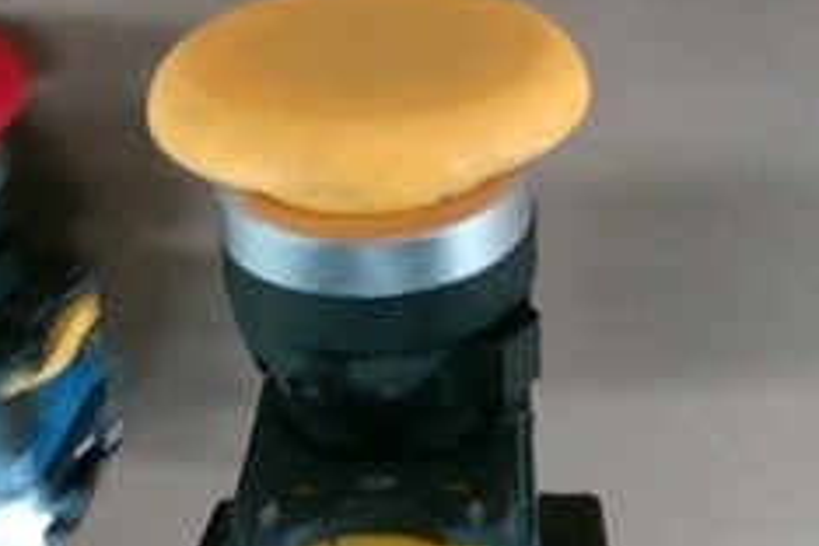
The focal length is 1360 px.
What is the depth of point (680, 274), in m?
0.193
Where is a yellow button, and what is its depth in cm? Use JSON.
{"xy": [358, 96], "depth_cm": 12.1}
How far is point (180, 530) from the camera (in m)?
0.228
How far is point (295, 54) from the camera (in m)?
0.128
